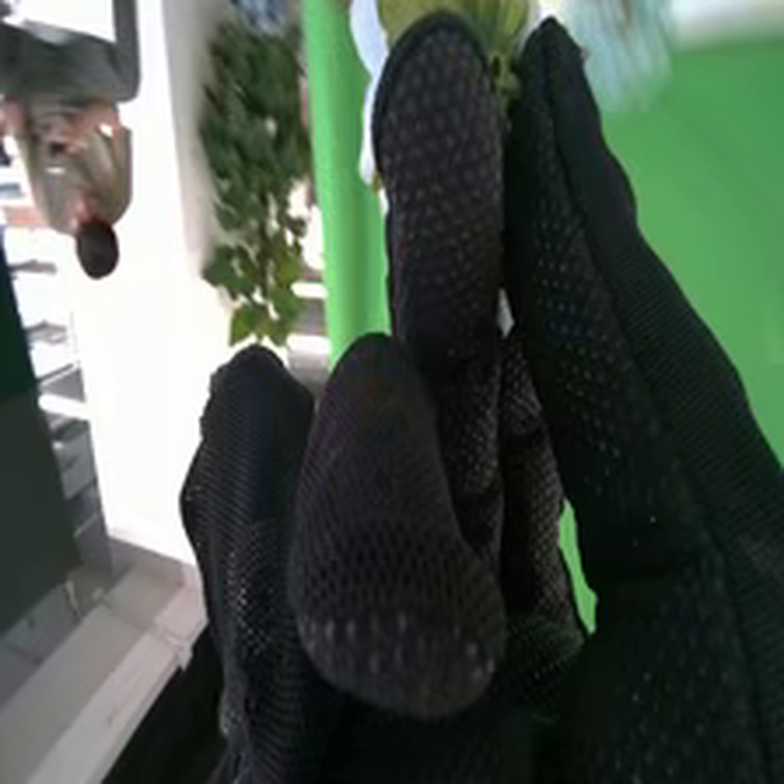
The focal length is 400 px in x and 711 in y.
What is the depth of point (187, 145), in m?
2.653
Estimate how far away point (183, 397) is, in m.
2.868
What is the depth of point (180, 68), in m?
2.587
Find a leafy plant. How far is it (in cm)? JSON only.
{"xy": [253, 138], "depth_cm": 275.2}
